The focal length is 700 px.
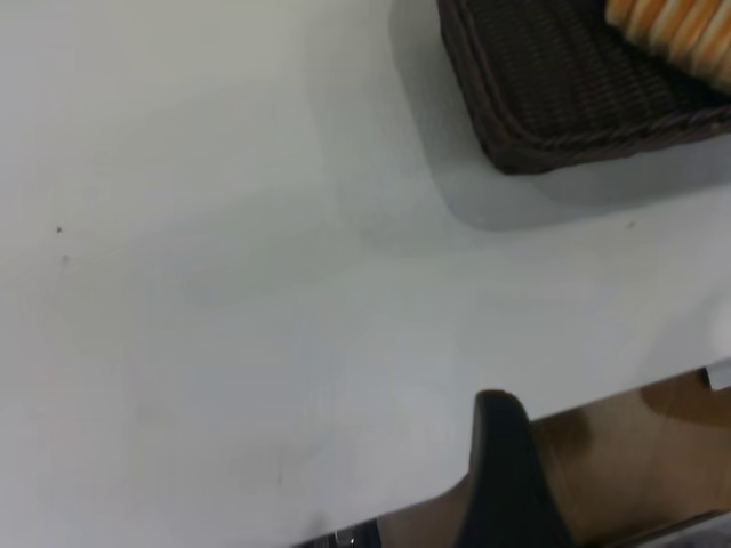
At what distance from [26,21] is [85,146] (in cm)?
11.3

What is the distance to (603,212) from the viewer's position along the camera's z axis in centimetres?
45.7

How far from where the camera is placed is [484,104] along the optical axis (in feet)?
1.253

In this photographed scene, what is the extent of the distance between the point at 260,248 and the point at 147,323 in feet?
0.261

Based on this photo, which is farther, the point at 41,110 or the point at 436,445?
the point at 41,110

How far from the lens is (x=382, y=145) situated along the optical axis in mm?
464

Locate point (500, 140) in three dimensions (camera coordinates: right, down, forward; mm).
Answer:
(70, -78, 386)

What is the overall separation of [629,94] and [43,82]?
1.272 feet

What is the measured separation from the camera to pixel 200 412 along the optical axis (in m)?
0.389

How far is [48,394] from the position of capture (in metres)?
0.387

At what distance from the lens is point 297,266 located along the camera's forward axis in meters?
0.427

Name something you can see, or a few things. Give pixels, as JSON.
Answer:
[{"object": "brown wooden floor", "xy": [640, 458]}]

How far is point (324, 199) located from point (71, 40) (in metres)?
0.209

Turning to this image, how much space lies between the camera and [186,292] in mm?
415

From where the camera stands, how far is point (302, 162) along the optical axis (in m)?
0.454

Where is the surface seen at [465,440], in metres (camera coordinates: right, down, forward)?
(0.052, 0.089, 0.394)

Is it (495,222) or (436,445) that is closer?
(436,445)
